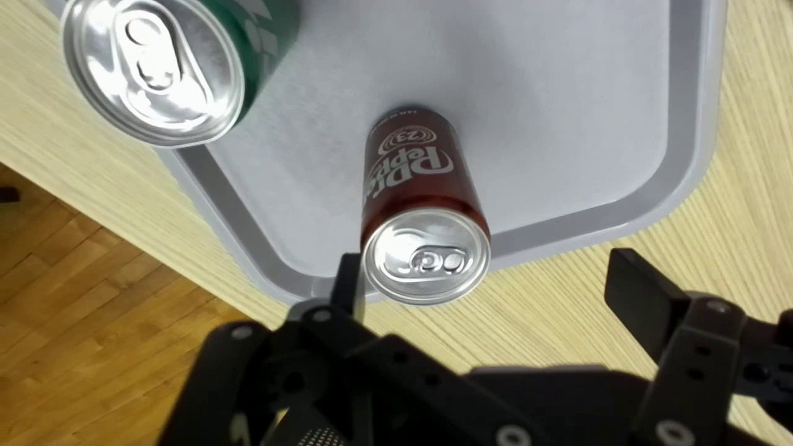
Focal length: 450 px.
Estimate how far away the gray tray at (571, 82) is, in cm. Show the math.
Actual size ≈ 32.0 cm
Opposite edges: (158, 151), (712, 151)
Size in the image = 712 - 158 = 554 px
Distance from the camera = focal length * actual size / size in the image = 450 * 32.0 / 554 = 26.0 cm
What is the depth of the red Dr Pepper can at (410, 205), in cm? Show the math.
Actual size ≈ 5.1 cm
Opposite edges: (363, 205), (480, 205)
Size in the image = 480 - 363 = 117 px
Distance from the camera = focal length * actual size / size in the image = 450 * 5.1 / 117 = 19.6 cm
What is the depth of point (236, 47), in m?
0.140
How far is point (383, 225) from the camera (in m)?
0.179
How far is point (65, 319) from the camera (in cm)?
137.2
